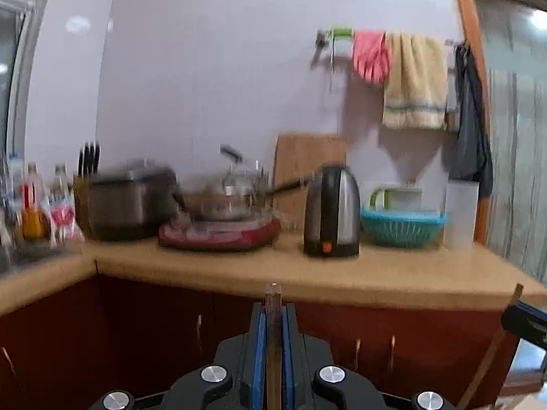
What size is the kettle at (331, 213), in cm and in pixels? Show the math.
Actual size ≈ 22.4 cm
Endpoints: (330, 257), (334, 163)
Apparent size = √((334 - 330)² + (257 - 163)²) = 94 px
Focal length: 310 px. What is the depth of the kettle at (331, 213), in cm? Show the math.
Depth = focal length · actual size / apparent size = 310 · 22.4 / 94 = 73.9 cm
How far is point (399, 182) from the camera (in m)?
1.068
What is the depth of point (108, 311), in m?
0.782
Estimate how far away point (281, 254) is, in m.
0.810
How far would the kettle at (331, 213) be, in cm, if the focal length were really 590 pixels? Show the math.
Depth = focal length · actual size / apparent size = 590 · 22.4 / 94 = 140.6 cm
